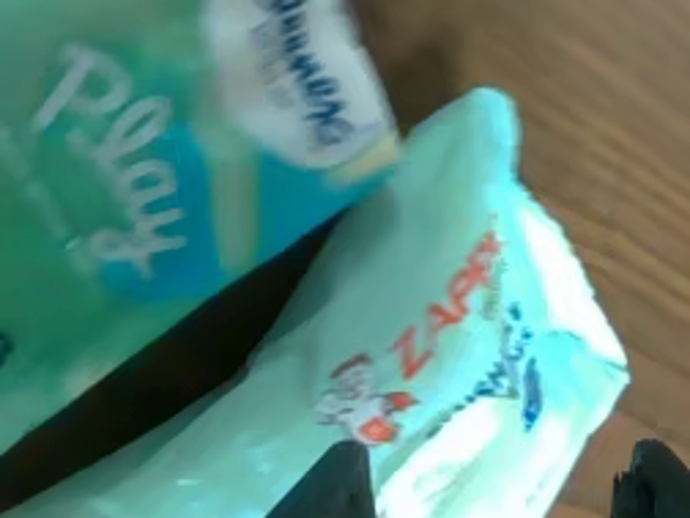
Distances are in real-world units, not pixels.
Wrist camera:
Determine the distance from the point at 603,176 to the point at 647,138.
1.9 centimetres.
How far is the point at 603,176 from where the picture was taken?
20.3 centimetres.
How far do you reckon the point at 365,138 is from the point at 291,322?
2.9 centimetres.
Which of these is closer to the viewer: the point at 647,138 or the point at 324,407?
The point at 324,407.
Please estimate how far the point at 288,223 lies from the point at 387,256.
1.9 centimetres.
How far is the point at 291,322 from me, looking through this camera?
13.7 centimetres.
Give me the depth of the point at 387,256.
13.7 centimetres.
